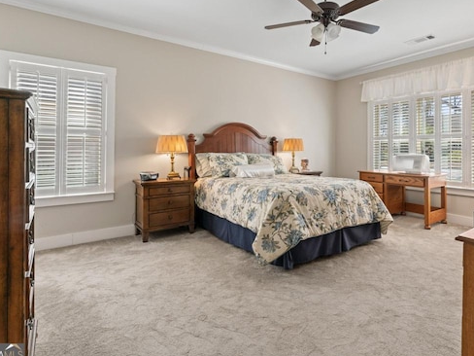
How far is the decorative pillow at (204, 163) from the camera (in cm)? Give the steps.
Edges: (202, 152), (204, 177)
Real span: about 35.7 cm
Span in the image = sqrt((204 - 202)^2 + (177 - 152)^2) = 25 px
Focal length: about 300 px
Distance from the camera = focal length * real span / span in the image = 300 * 35.7 / 25 = 428.4 cm
